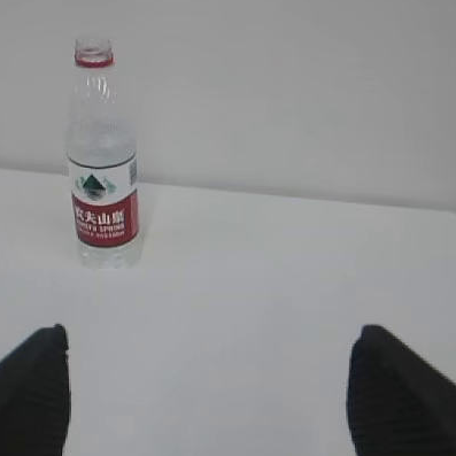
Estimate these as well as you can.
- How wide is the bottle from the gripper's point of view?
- 60 millimeters
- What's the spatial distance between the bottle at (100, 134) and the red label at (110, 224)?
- 88 millimeters
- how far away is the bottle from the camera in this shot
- 491 millimeters
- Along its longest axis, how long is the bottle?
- 217 millimeters
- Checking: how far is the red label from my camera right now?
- 533 millimeters
